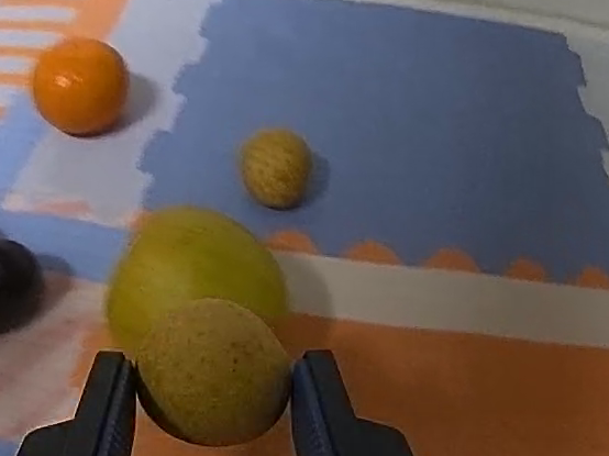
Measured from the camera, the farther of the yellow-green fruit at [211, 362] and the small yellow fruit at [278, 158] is the small yellow fruit.
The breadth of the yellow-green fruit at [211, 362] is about 1.0 in.
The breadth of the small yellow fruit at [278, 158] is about 0.9 in.
